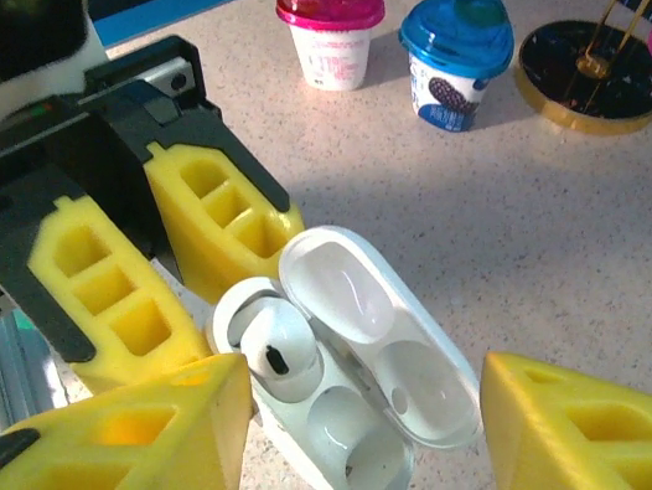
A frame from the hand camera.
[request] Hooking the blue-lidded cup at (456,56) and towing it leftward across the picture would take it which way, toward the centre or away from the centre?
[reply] toward the centre
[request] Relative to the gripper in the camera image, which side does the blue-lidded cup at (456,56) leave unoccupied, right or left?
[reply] left
